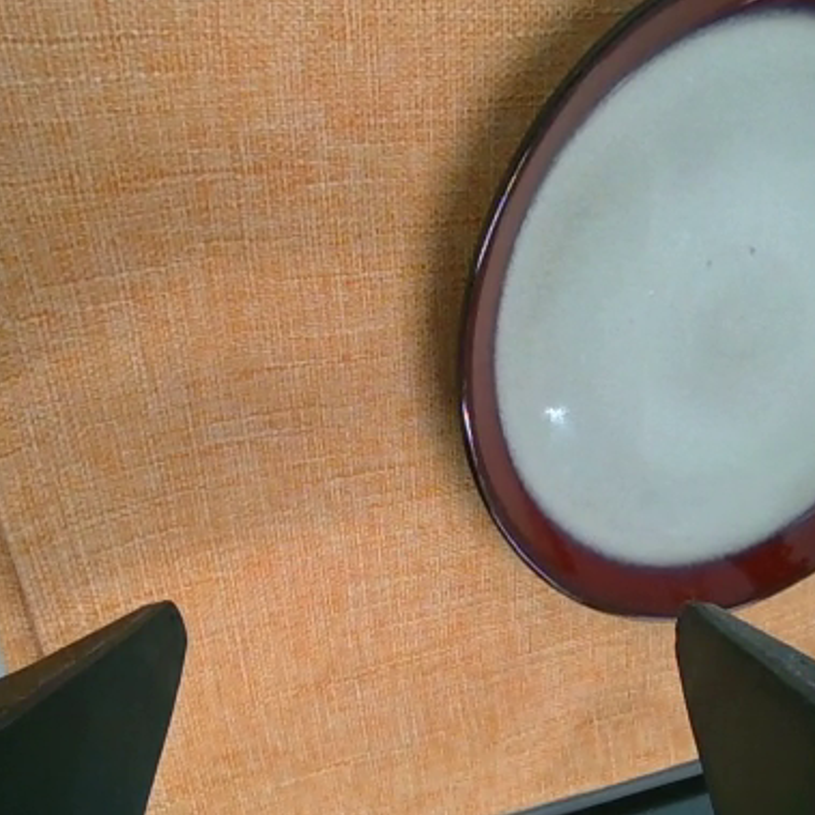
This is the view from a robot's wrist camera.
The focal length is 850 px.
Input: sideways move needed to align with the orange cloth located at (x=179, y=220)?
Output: Left 6.1 cm
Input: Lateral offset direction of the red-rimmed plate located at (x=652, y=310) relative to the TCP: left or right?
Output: Right
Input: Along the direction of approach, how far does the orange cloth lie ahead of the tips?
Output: About 10.5 cm
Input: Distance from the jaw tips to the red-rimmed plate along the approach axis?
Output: About 12.9 cm
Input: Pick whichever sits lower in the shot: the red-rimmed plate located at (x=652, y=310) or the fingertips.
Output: The fingertips
